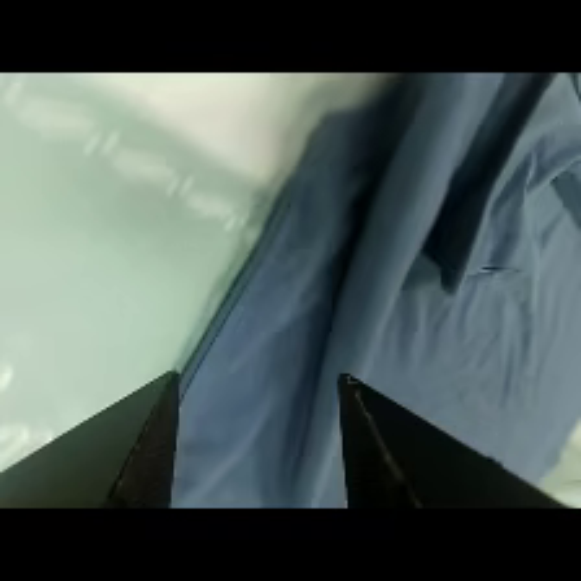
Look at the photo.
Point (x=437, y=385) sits 0.434 m from the camera.
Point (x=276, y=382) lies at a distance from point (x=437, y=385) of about 0.163 m.
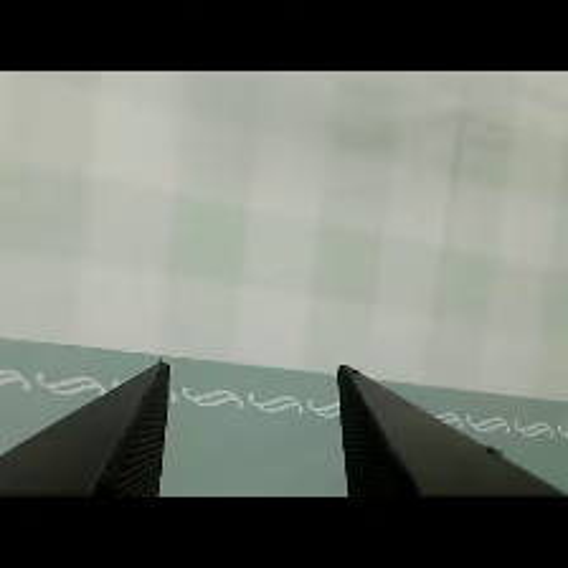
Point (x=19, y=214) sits 0.278 m from the camera.
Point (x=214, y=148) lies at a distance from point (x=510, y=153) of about 0.181 m.
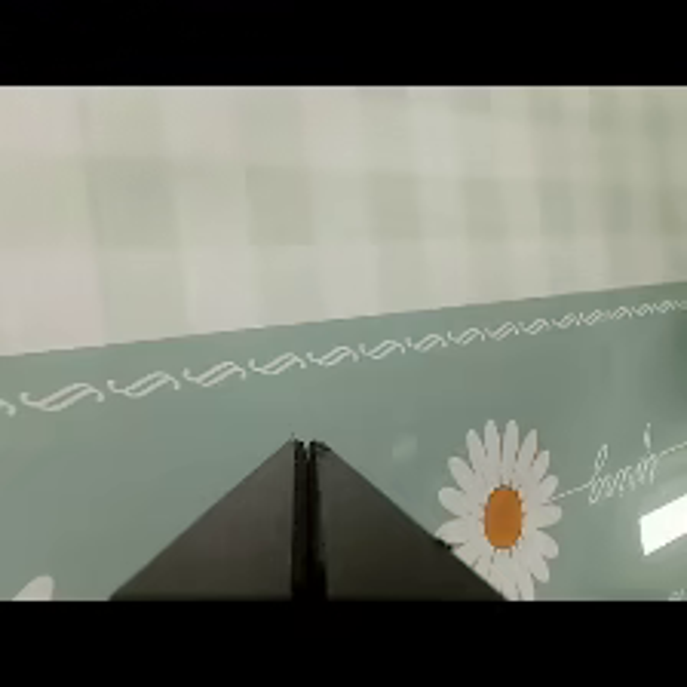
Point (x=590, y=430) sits 0.507 m from the camera.
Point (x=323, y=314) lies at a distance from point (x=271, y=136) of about 0.091 m.
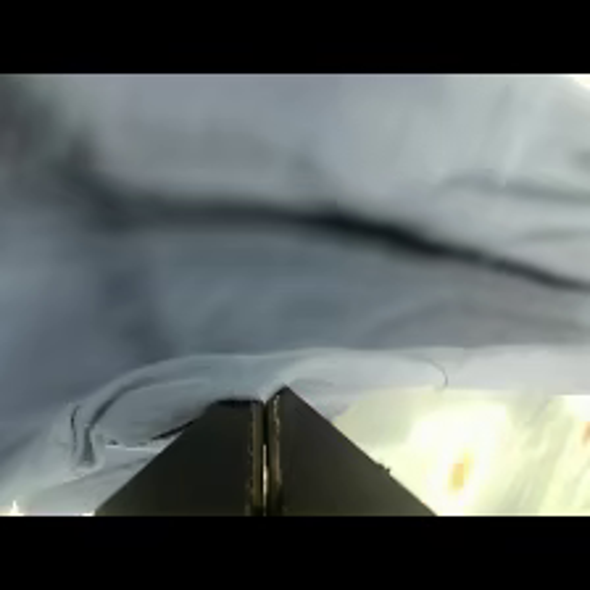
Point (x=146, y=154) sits 0.234 m from the camera.
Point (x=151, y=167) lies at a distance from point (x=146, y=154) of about 0.005 m.
